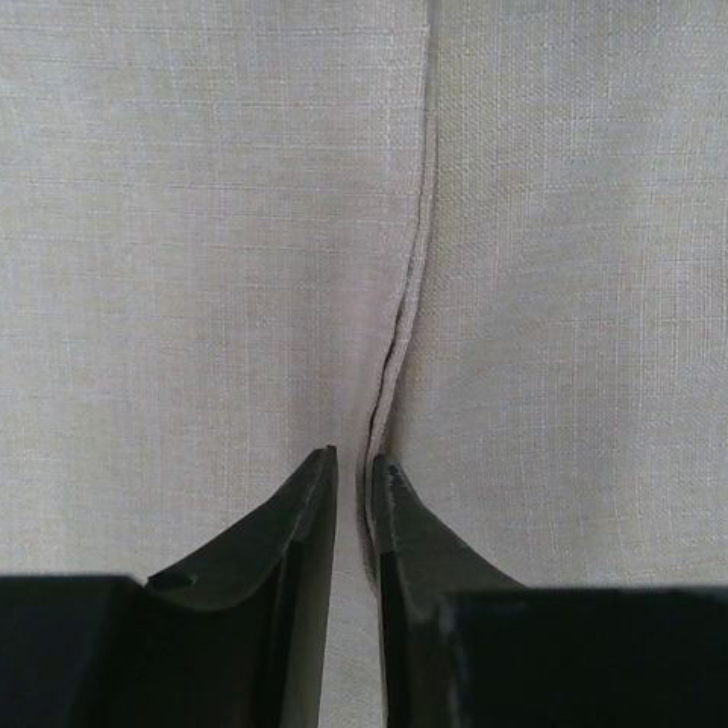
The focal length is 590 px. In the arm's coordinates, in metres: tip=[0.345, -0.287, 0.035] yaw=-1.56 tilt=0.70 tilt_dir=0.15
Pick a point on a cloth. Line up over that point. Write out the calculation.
Cloth: at (531, 249)
Where the gripper would land: (363, 449)
Offset right in the picture ≈ 0.044 m
Offset up in the picture ≈ 0.055 m
Picture right, in the arm's axes = (cos(yaw), sin(yaw)) = (cos(-1.56), sin(-1.56)) = (0.011, -1.000)
Picture up, in the arm's axes = (-sin(yaw), cos(yaw)) = (1.000, 0.011)
Move = offset right · picture right + offset up · picture up = 0.044 · (0.011, -1.000) + 0.055 · (1.000, 0.011) = (0.055, -0.043) m
New position = tip + move = (0.345, -0.287) + (0.055, -0.043) = (0.400, -0.330) m
Length of the move = √(0.055² + (-0.043)²) = 0.070 m
Lined up already (within 0.02 m)? 0.070 ≥ 0.02, so no
